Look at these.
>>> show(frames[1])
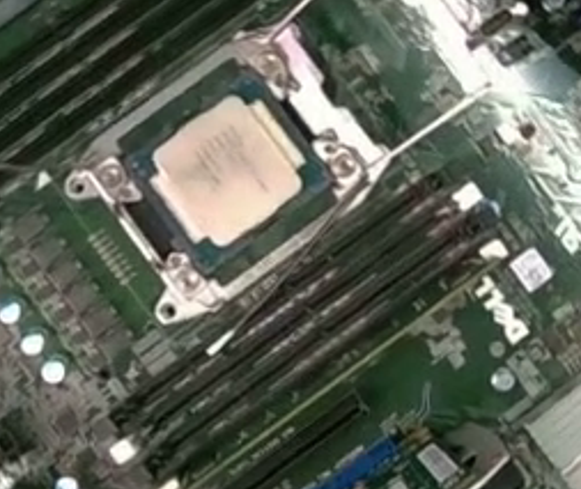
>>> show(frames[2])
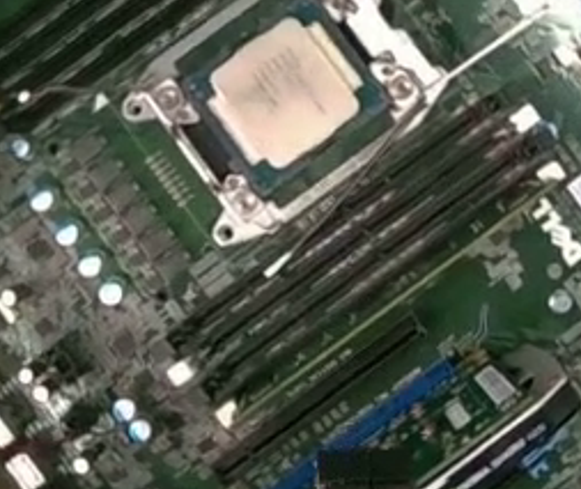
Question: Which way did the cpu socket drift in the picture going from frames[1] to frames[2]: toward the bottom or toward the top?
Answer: toward the top

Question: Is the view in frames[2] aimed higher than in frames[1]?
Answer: no

